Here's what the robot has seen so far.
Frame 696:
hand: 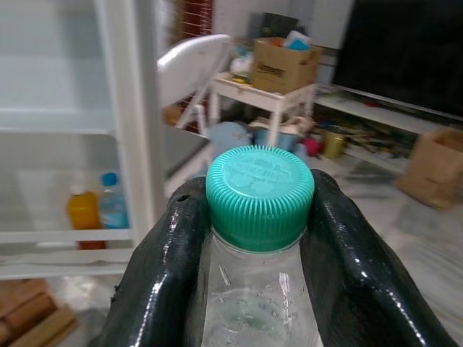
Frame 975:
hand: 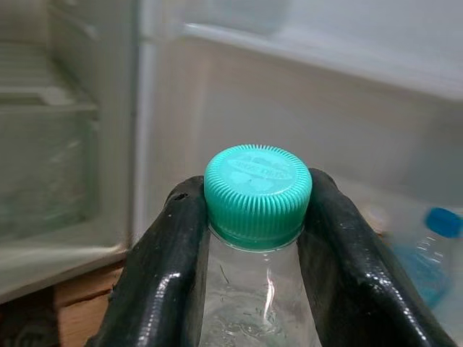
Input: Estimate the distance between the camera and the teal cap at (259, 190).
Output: approx. 3.0in
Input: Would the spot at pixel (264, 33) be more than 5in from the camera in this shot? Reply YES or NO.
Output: YES
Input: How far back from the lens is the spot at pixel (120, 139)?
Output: approx. 15.7in
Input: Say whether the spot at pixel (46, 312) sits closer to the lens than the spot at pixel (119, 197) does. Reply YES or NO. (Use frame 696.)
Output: NO
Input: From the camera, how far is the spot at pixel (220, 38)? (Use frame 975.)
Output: approx. 9.5in
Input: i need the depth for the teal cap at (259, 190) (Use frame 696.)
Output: approx. 3.1in
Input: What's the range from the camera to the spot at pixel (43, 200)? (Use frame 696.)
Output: approx. 24.4in
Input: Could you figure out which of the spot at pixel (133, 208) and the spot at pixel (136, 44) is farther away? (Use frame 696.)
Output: the spot at pixel (133, 208)
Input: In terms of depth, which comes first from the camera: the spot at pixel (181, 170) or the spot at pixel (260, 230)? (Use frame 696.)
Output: the spot at pixel (260, 230)
